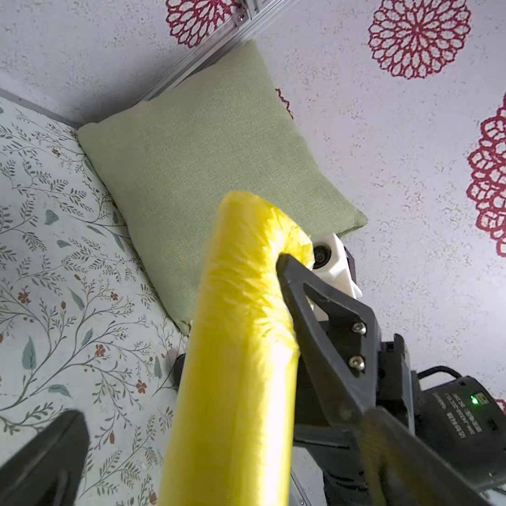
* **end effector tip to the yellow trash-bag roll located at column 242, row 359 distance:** 0.7 in
